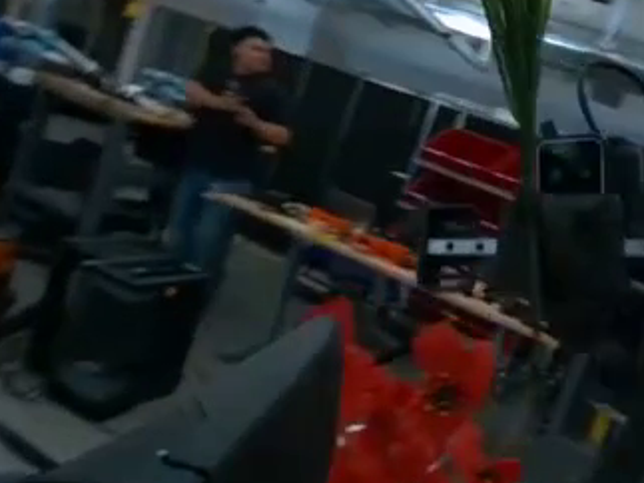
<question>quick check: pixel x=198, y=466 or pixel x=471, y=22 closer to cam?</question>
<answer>pixel x=198, y=466</answer>
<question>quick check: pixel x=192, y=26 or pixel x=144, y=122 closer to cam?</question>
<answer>pixel x=144, y=122</answer>
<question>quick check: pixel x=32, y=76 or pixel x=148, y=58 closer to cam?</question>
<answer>pixel x=32, y=76</answer>
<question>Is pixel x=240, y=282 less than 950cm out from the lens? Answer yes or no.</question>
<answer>yes</answer>
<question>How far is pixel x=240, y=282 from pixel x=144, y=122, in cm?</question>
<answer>roughly 140cm</answer>
